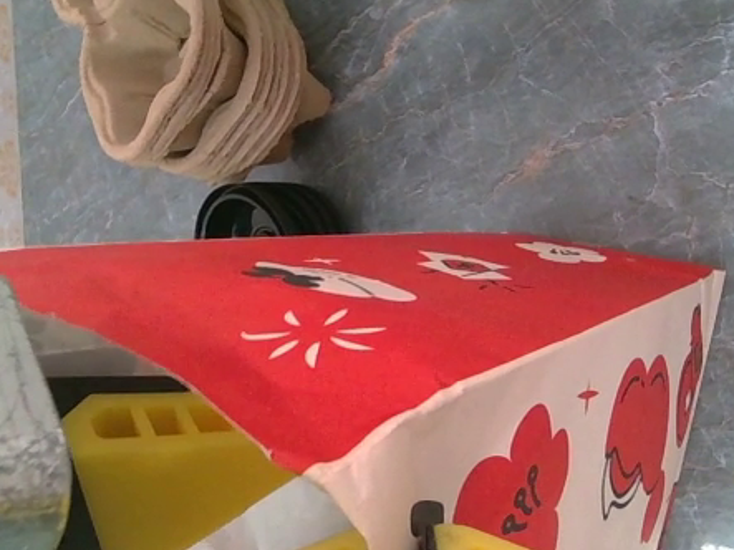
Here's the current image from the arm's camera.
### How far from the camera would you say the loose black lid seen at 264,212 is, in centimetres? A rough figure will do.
Approximately 37 cm

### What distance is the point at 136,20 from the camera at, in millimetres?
Approximately 372 mm

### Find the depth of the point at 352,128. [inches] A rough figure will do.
Approximately 16 in

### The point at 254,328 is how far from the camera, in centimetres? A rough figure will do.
Approximately 10 cm

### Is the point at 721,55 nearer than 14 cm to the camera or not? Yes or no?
No

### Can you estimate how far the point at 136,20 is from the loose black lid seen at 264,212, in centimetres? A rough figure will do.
Approximately 13 cm

